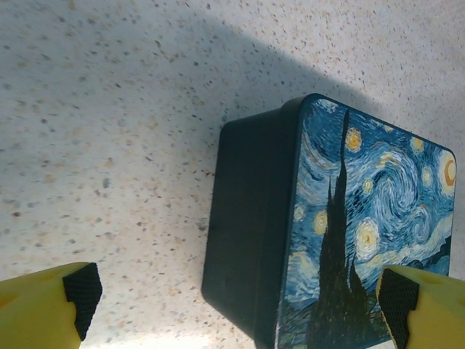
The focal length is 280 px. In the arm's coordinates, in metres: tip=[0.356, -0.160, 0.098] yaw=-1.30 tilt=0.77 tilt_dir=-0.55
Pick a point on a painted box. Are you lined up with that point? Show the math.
Painted box: pixel (330, 194)
Going straight down, the gripper lands at: (151, 235)
Gap right in the picture ≈ 0.063 m
Gap up in the picture ≈ 0.026 m
Picture right, in the arm's axes = (cos(yaw), sin(yaw)) = (cos(-1.30), sin(-1.30)) = (0.267, -0.964)
Picture up, in the arm's axes = (-sin(yaw), cos(yaw)) = (0.964, 0.267)
Move = gap right × picture right + gap up × picture up = 0.063 × (0.267, -0.964) + 0.026 × (0.964, 0.267) = (0.042, -0.054) m
Target = tip + move = (0.356, -0.160) + (0.042, -0.054) = (0.398, -0.214) m
Length of the move = √(0.042² + (-0.054)²) = 0.068 m
Lined up (within 0.02 m)? 0.068 ≥ 0.02, so no
